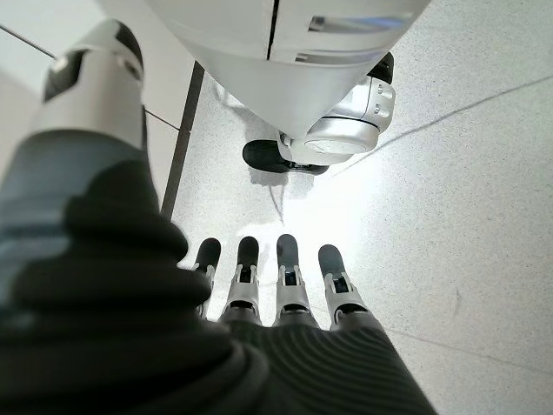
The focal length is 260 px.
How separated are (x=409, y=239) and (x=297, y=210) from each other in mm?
251

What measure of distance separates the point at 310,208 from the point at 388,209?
0.548 ft

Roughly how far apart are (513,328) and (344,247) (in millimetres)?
397

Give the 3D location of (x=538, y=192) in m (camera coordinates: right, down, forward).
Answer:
(0.554, -0.031, 0.581)

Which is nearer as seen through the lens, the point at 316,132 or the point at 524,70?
the point at 316,132

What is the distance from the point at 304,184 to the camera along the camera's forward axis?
23.45 inches

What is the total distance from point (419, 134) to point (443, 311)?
387 millimetres

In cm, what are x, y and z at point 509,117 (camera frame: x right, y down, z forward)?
(48.6, -18.7, 57.3)

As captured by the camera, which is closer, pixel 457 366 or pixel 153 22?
pixel 153 22

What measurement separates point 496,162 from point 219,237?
627 millimetres

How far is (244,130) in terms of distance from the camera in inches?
23.54

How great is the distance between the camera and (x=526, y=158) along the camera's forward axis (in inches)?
22.77

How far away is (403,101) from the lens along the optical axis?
22.66 inches

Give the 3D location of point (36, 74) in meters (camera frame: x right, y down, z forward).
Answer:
(-0.234, -0.131, 0.229)

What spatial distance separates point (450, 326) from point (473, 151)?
0.379 m

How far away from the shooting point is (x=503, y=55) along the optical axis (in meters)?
0.566

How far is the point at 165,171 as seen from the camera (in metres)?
0.499

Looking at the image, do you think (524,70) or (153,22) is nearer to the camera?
(153,22)

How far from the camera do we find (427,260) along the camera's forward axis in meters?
0.591

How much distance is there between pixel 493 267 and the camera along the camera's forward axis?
0.587 meters

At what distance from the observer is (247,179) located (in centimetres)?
60.1
